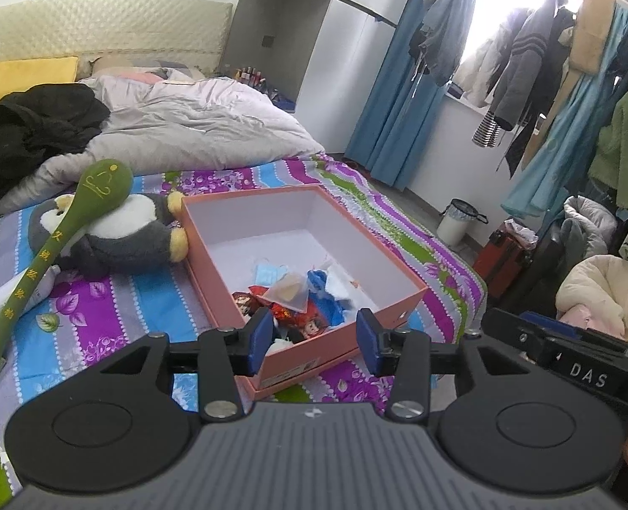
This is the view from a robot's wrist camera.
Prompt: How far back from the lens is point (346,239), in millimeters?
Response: Roughly 654 mm.

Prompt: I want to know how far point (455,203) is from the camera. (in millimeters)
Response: Roughly 2150 mm.

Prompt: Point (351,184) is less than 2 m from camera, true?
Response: Yes

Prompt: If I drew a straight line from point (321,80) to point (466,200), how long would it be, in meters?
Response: Straight line: 1.424 m.

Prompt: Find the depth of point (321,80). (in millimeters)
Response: I'd say 1987 mm.

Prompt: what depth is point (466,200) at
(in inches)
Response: Maybe 88.8 in.

